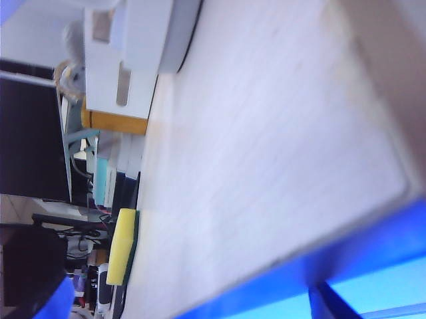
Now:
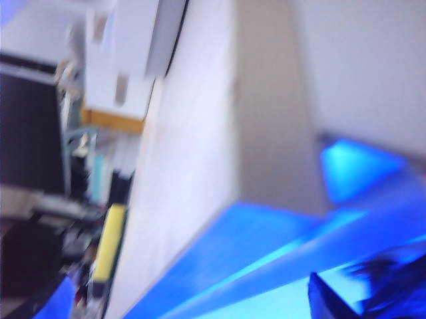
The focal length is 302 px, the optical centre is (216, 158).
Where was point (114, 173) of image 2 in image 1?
[119, 175]
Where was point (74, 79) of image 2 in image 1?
[74, 80]
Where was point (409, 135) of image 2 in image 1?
out of view
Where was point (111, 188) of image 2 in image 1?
[115, 191]
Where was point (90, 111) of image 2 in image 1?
[91, 113]
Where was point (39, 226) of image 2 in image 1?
[41, 234]
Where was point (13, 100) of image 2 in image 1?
[11, 105]
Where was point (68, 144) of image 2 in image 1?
[69, 148]
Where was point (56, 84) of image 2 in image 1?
[55, 86]
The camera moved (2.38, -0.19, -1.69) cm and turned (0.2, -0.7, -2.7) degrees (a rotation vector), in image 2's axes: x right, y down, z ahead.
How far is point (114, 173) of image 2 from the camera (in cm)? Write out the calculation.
Match in image 1: (119, 175)
Lens distortion: small
With the camera's turn undone = (119, 175) rotated by (-0.2, 0.7, 2.7) degrees = (122, 172)
Parallax in x = 122 - 114 = 8 px, too small to triangulate
Estimated depth ~ 71.6 cm
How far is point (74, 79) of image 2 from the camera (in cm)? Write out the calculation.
Match in image 1: (74, 80)
Lens distortion: small
With the camera's turn undone = (74, 80) rotated by (-0.2, 0.7, 2.7) degrees = (82, 75)
Parallax in x = 82 - 74 = 8 px, too small to triangulate
Estimated depth ~ 58.5 cm
